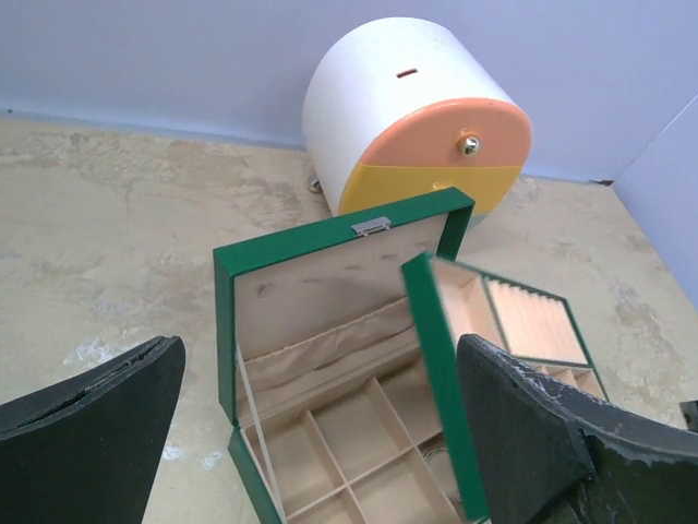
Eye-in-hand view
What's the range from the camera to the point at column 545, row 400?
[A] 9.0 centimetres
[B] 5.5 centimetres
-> A
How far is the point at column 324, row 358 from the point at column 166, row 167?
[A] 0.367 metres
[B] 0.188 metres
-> A
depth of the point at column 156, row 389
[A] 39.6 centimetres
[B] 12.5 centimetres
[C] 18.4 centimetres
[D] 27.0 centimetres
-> B
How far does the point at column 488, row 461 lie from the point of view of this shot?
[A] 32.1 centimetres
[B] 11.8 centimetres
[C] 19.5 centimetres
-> B
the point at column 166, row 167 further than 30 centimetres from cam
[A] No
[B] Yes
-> B
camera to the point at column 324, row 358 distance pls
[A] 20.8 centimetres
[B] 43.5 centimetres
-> B
